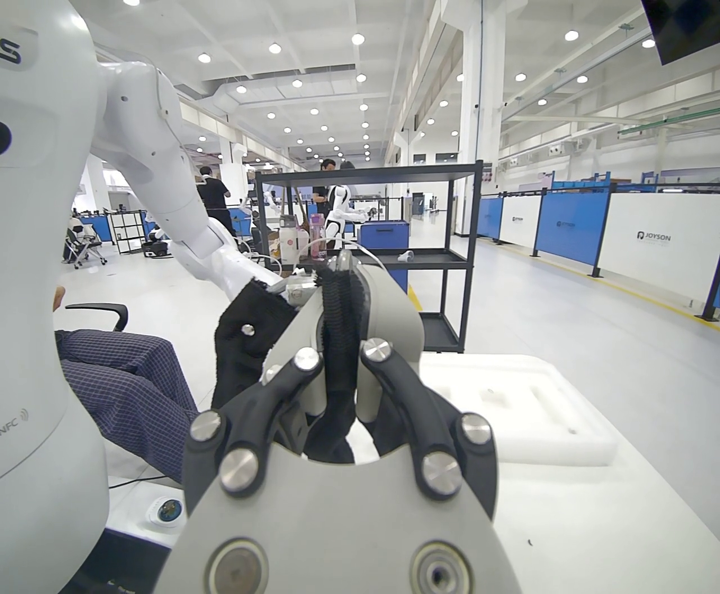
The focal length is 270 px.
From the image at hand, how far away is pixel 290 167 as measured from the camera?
6.133m

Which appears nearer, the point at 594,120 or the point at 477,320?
the point at 477,320

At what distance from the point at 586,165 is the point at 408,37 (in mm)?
3814

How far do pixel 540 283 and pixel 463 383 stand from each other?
114.52 inches

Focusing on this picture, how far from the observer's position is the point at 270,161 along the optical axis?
241.44 inches

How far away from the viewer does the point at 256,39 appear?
420.8 centimetres

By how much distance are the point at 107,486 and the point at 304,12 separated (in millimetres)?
5520

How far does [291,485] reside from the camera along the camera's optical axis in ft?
0.188

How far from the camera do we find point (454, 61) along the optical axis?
4006 millimetres

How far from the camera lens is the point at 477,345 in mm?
1676

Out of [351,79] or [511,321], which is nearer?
[511,321]

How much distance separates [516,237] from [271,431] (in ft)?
16.530

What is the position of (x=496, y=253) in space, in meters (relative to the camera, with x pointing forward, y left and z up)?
(4.113, -2.310, 0.524)

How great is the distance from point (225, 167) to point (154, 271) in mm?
3287

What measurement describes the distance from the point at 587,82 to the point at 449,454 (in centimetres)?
694.6

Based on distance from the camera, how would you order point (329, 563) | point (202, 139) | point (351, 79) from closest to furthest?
point (329, 563) → point (351, 79) → point (202, 139)

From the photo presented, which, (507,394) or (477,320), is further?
(477,320)

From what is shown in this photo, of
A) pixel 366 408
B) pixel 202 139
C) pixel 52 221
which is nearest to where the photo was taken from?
pixel 366 408

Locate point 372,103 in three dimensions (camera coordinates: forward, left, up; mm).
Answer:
(6004, -550, 4216)

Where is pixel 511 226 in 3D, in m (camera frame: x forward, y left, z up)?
(4.361, -2.703, 1.020)

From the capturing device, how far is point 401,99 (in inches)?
231.54

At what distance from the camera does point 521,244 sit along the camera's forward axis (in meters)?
4.086

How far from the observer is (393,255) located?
1275 mm
